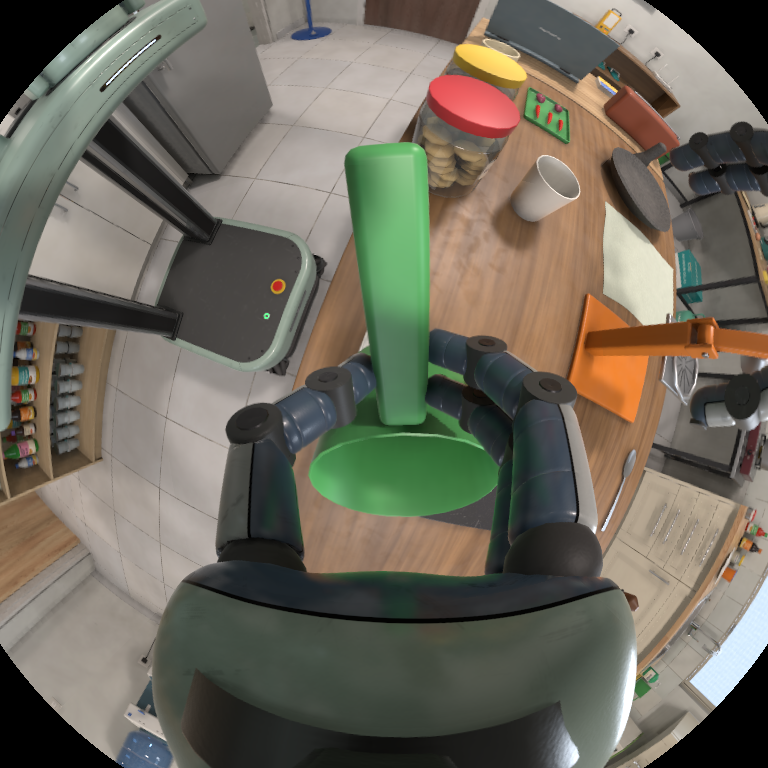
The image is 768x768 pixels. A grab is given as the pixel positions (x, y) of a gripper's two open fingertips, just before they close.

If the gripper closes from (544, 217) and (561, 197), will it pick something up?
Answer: Yes

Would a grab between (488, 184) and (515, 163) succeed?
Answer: No

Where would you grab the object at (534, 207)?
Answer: [[520, 169], [556, 215]]

